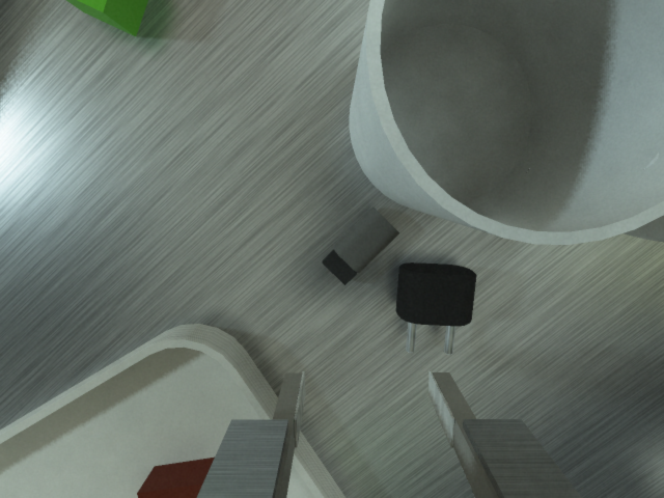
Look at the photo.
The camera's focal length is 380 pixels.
What's the distance to the plug seen at <435, 299> from the camera position? Use a full sentence.
The plug seen at <435, 299> lies at roughly 6.8 inches from the camera.
i need the depth for the mug seen at <517, 114>
Use a full sentence.
From the lens, the mug seen at <517, 114> is about 7.1 inches away.
Relative to the camera, is pixel <348, 30> nearer than pixel <146, 462>?
Yes
what is distance of pixel <48, 245> to the camera
Use a full sentence.
The estimated depth of pixel <48, 245> from the camera is 7.7 inches.
